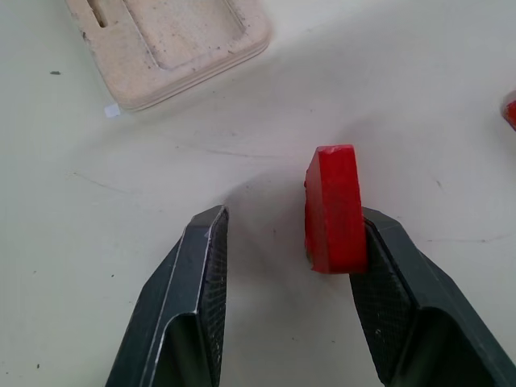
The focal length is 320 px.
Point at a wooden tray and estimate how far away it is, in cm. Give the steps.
Pixel: (155, 47)
Edge pixels: (93, 54), (255, 54)
Apparent span = 255 - 93 = 162 px
Real span ≈ 5.7 cm
Depth = focal length · real span / apparent span = 320 · 5.7 / 162 = 11.3 cm
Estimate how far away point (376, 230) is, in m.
0.077
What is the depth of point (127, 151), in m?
0.109
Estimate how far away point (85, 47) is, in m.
0.117
